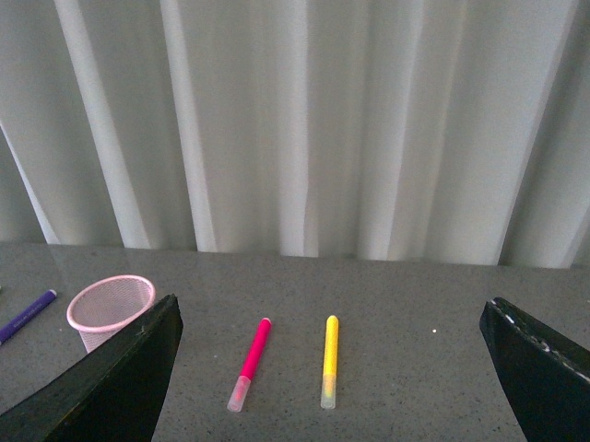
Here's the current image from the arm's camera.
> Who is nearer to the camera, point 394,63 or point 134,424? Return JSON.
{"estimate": "point 134,424"}
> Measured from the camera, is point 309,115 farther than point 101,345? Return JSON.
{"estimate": true}
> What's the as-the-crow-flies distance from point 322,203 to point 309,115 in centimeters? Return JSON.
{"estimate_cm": 15.7}
